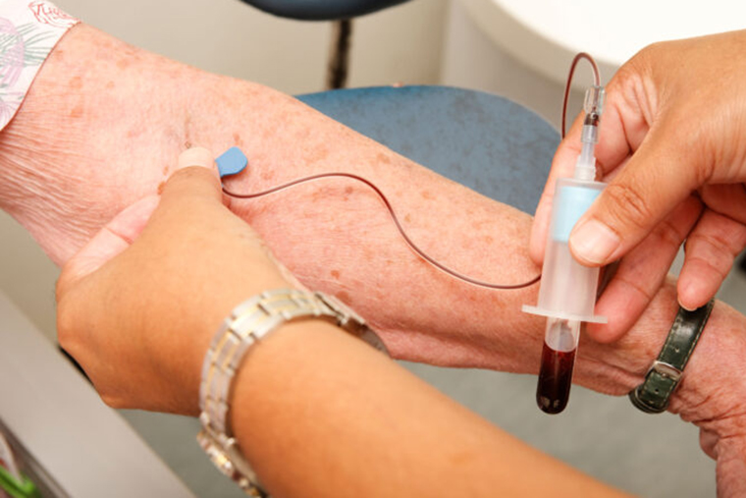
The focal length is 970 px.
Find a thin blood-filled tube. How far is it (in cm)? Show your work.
Pixel: (394, 220)
Opposite edges: (223, 188), (523, 288)
Size in pixels = √((523 - 223)² + (288 - 188)²) = 316 px
True size ≈ 13.0 cm
Depth = focal length × true size / size in pixels = 970 × 13.0 / 316 = 39.9 cm
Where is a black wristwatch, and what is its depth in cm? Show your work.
Pixel: (670, 360)
Opposite edges: (643, 411), (711, 301)
Size in pixels = √((711 - 643)² + (411 - 301)²) = 129 px
True size ≈ 5.2 cm
Depth = focal length × true size / size in pixels = 970 × 5.2 / 129 = 39.1 cm
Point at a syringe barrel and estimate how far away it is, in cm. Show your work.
Pixel: (559, 261)
Opposite edges: (565, 317), (571, 179)
Size in pixels = √((571 - 565)² + (317 - 179)²) = 138 px
True size ≈ 5.2 cm
Depth = focal length × true size / size in pixels = 970 × 5.2 / 138 = 36.6 cm
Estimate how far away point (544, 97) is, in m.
0.56
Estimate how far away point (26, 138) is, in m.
0.40
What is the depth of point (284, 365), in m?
0.28
